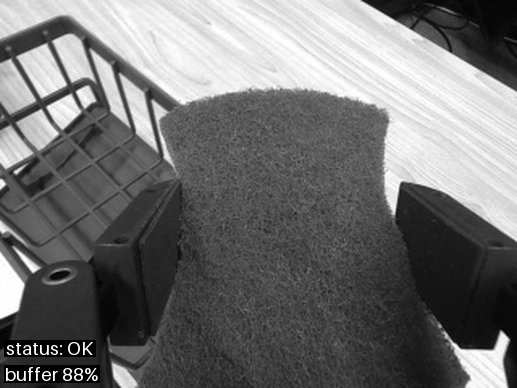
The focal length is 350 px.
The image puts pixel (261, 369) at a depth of 79 mm.
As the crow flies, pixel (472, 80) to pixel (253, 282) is 371 mm.
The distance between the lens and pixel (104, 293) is 64 mm.
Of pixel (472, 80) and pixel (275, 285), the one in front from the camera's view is pixel (275, 285).
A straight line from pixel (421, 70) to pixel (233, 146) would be 325 mm long.
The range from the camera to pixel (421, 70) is 354 mm.
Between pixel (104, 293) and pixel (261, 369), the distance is 39 mm.
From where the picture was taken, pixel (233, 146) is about 101 mm away.
